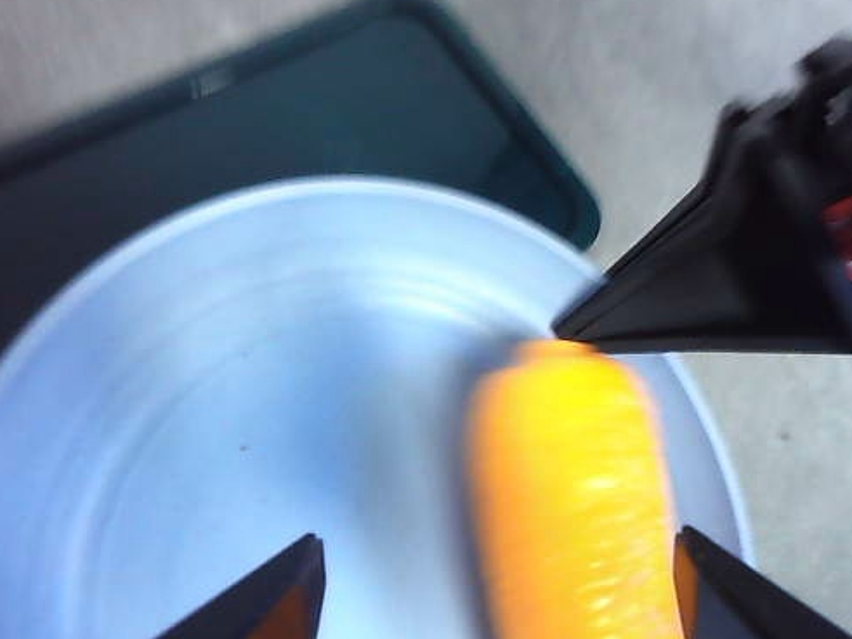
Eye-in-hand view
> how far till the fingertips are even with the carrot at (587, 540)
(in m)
0.079m
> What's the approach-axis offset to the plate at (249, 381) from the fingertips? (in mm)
118mm
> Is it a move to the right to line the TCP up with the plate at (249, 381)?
no
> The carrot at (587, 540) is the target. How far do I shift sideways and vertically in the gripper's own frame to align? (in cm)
right by 2.2cm / down by 4.9cm
